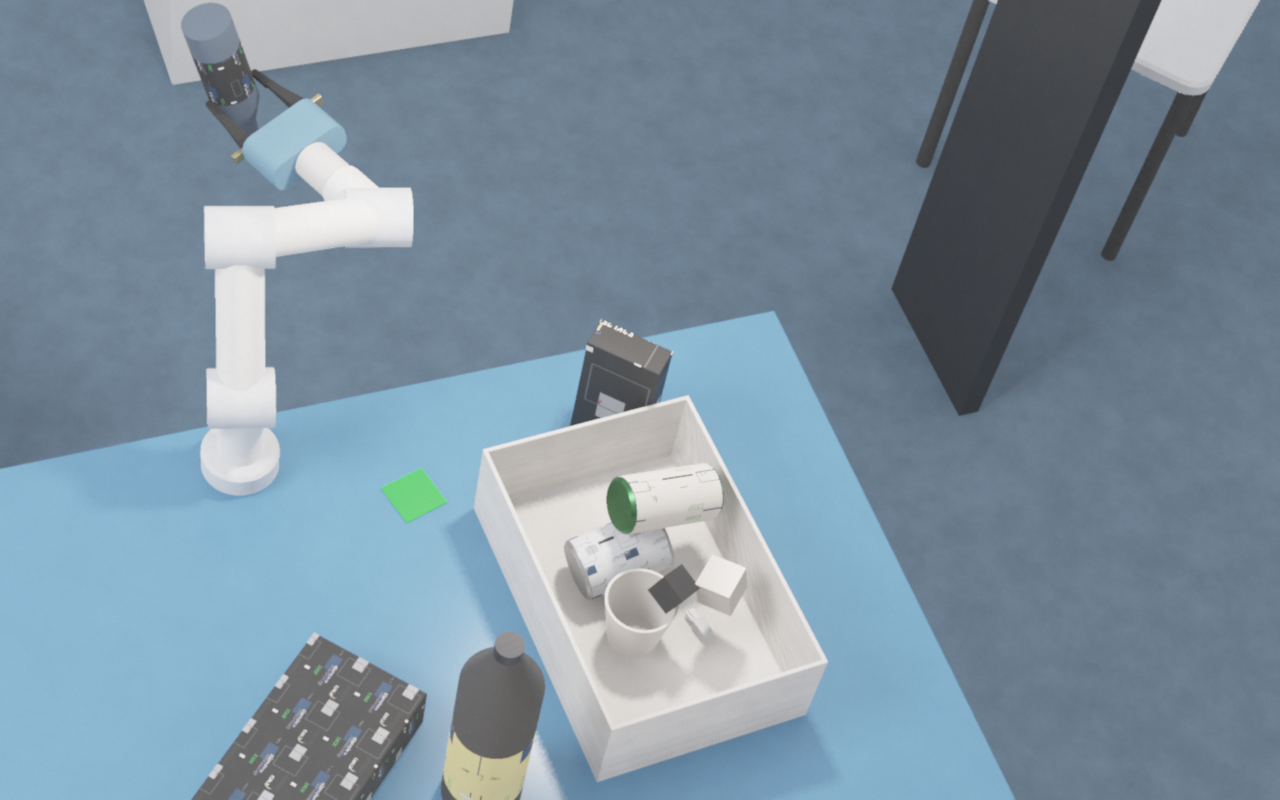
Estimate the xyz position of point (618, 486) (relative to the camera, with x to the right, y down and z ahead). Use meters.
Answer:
(-0.024, 0.097, 2.583)

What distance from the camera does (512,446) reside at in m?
2.64

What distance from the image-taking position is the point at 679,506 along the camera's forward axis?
2.59m

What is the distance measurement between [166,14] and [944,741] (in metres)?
2.10

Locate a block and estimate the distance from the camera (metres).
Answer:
[721,585], 2.565 metres

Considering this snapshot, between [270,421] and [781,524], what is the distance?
2.058 feet

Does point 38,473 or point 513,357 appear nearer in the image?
point 38,473

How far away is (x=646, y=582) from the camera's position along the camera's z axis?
2.62 meters

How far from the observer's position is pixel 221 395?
2.56 metres

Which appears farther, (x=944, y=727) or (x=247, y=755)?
(x=944, y=727)

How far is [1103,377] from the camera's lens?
13.180 ft

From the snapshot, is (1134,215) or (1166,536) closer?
(1166,536)

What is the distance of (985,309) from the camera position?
3.75 meters

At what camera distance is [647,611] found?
8.691ft

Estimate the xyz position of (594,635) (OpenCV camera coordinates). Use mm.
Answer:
(-52, 270, 2638)

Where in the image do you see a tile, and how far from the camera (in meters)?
(414, 495), 2.717 meters

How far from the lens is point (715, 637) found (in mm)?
2660

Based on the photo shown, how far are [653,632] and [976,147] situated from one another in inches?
54.55

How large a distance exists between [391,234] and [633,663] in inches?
22.13
